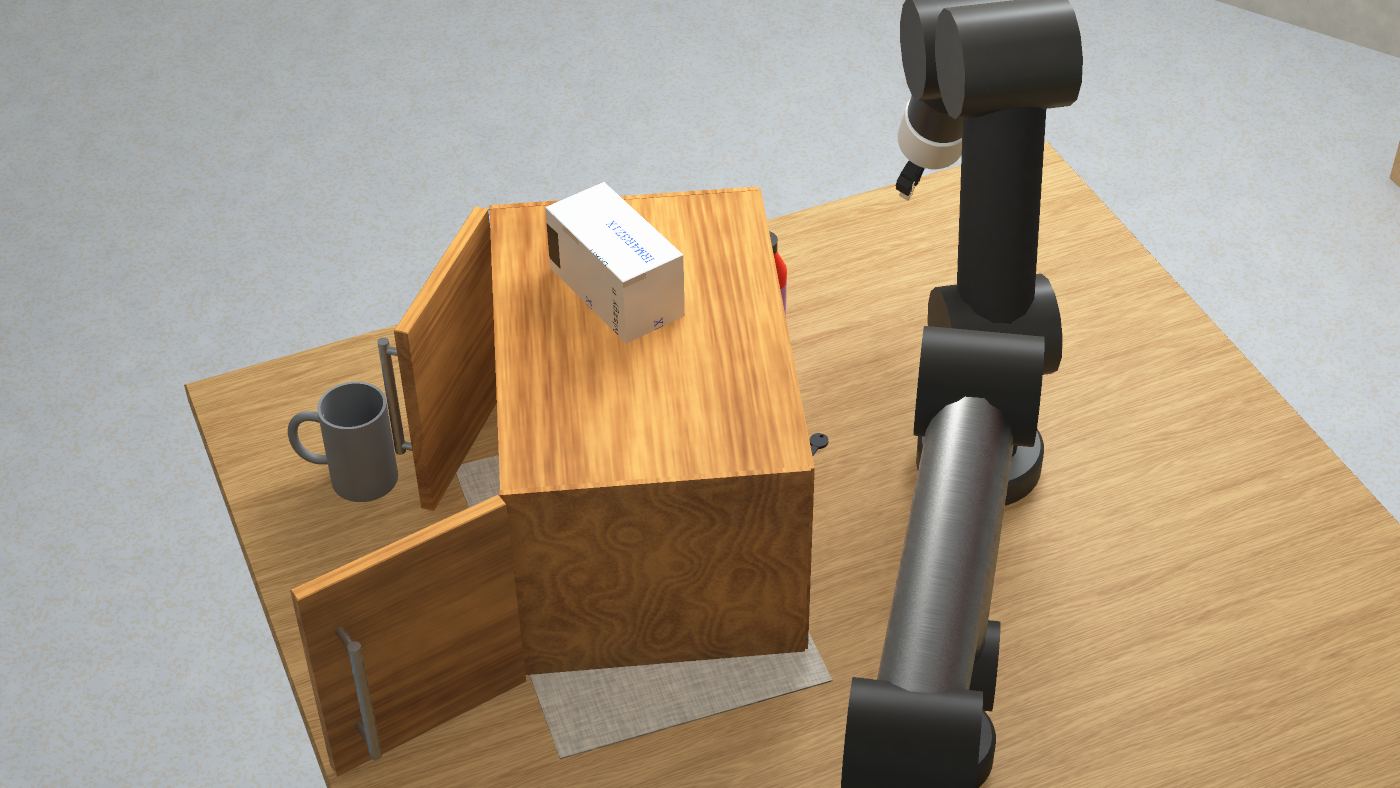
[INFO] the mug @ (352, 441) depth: 2.00m
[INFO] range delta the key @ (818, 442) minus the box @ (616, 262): 0.28m
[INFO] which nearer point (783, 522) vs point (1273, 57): Point (783, 522)
